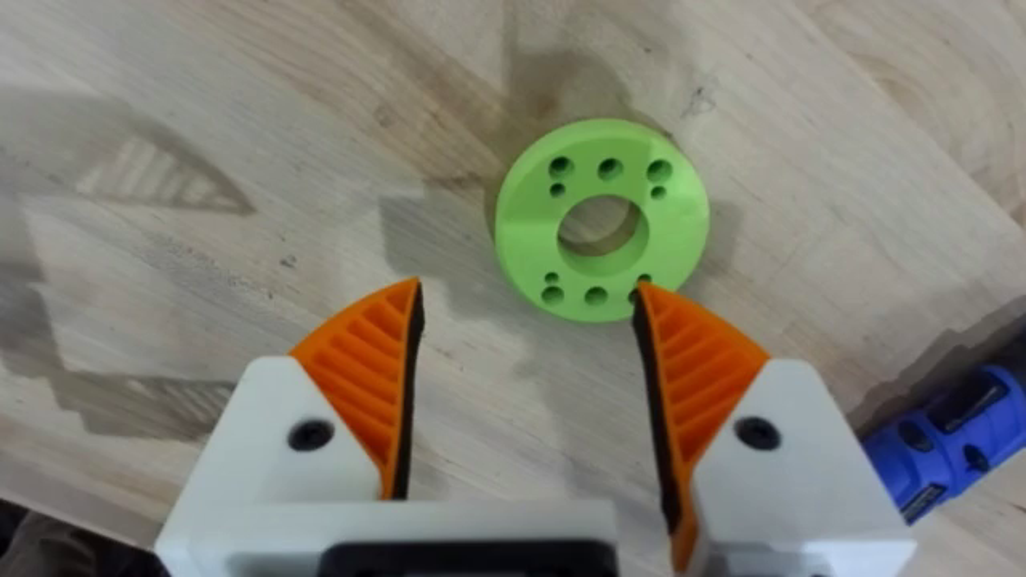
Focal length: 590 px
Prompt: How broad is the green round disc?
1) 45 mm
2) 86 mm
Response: 2

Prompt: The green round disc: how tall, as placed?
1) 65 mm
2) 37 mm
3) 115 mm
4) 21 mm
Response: 4

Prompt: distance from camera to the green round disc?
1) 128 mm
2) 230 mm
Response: 2

